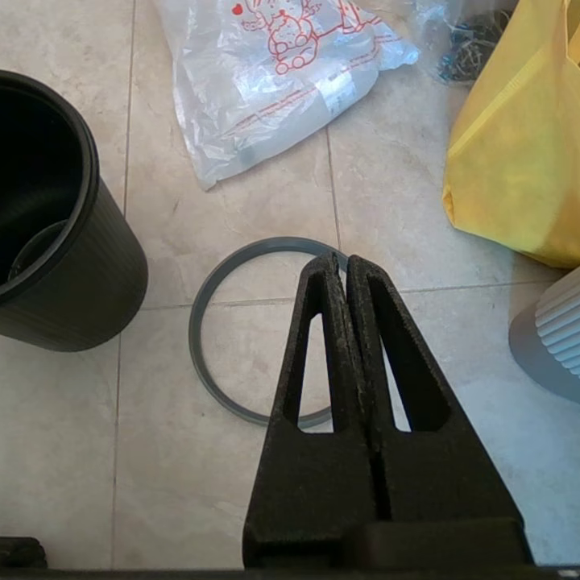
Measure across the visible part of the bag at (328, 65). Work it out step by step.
Actual span: about 34.9 cm
Edges: (175, 95), (416, 49)
Apparent span = sqrt((416 - 175)^2 + (95 - 49)^2) = 245 px
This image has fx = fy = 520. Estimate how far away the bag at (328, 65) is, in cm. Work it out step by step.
Depth = focal length * actual span / apparent span = 520 * 34.9 / 245 = 74.1 cm
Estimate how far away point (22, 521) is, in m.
0.615
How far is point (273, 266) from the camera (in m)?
0.707
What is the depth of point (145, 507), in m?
0.619
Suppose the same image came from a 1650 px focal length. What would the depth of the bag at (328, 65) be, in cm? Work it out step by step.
Depth = focal length * actual span / apparent span = 1650 * 34.9 / 245 = 235.0 cm
